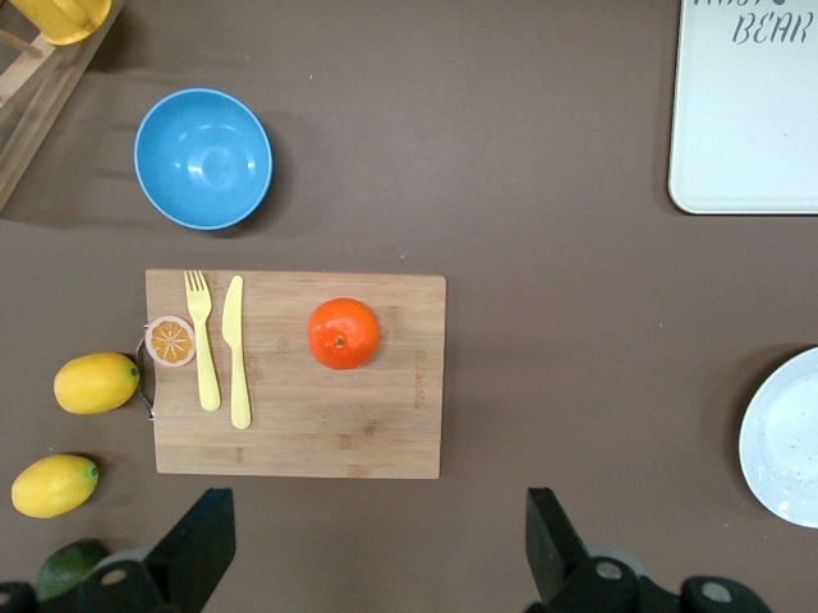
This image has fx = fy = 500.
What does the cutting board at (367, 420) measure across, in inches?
I'd put it at 12.8 in.
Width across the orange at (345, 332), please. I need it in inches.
roughly 2.8 in
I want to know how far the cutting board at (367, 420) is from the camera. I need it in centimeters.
57.0 cm from the camera.
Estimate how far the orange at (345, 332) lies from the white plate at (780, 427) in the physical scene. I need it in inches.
Close to 20.7 in.
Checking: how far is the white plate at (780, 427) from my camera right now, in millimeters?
584 mm from the camera.
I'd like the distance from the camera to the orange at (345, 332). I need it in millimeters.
Close to 499 mm.
